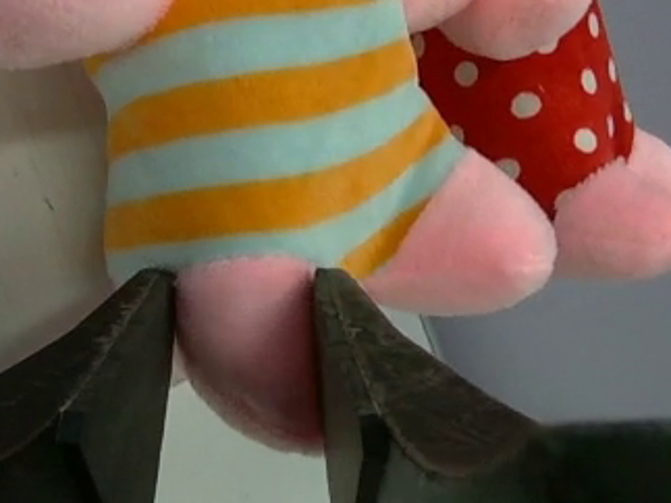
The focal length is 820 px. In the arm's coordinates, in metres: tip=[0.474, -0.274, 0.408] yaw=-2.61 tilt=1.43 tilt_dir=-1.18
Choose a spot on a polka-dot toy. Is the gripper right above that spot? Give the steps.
Polka-dot toy: pixel (547, 115)
Where the gripper would land: (241, 278)
Offset right in the image ~ 0.098 m
Offset up in the image ~ 0.070 m
Image right, in the arm's axes = (cos(yaw), sin(yaw)) = (cos(-2.61), sin(-2.61)) = (-0.862, -0.507)
Image up, in the arm's axes = (-sin(yaw), cos(yaw)) = (0.507, -0.862)
Move = offset right * image right + offset up * image up = 0.098 * (-0.862, -0.507) + 0.070 * (0.507, -0.862) = (-0.049, -0.110) m
Target = tip + move = (0.474, -0.274) + (-0.049, -0.110) = (0.425, -0.384) m
Distance to move = sqrt((-0.049)**2 + (-0.110)**2) = 0.120 m
Lined up (within 0.02 m)? 0.120 >= 0.02, so no
